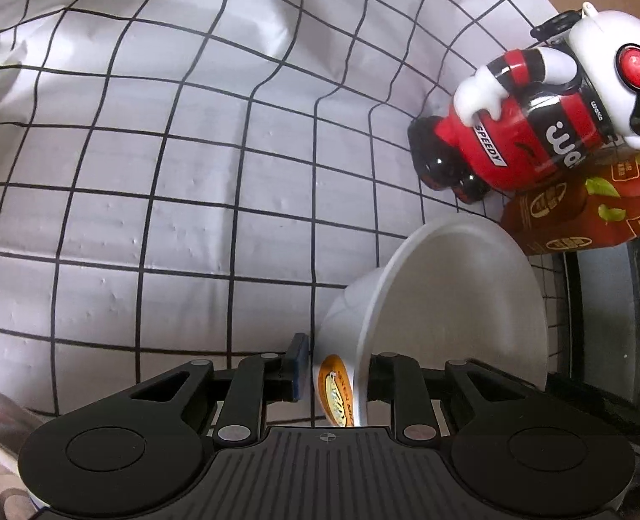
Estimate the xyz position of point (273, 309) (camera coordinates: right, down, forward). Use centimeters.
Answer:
(-2.5, 2.6, 16.8)

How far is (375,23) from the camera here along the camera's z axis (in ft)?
0.579

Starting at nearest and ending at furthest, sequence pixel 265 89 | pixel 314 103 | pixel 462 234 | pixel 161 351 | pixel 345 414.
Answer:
pixel 345 414, pixel 161 351, pixel 462 234, pixel 265 89, pixel 314 103

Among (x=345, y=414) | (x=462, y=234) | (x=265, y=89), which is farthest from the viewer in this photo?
(x=265, y=89)

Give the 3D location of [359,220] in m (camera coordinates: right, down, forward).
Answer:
(0.026, -0.026, 0.207)

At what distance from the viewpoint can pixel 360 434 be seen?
0.060 m

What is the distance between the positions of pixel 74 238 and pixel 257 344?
0.112 m

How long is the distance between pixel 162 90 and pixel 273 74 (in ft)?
0.224

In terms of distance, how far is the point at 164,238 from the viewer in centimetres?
14.7

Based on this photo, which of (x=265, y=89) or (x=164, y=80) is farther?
(x=265, y=89)

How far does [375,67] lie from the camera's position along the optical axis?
198 mm

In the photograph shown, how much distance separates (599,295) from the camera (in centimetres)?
29.5

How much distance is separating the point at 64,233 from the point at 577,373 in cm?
53.4

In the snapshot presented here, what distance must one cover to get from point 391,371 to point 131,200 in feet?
0.477

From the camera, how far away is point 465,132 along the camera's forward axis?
193 millimetres

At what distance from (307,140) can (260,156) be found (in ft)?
0.120

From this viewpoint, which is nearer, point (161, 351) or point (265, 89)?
point (161, 351)

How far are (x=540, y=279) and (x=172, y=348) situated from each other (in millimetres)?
398

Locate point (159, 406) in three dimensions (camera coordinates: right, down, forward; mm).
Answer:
(-40, 36, 65)

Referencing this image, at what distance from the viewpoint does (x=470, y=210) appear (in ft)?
0.897

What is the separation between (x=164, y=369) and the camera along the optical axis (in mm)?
135

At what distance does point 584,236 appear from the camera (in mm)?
205

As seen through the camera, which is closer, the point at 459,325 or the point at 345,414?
the point at 345,414
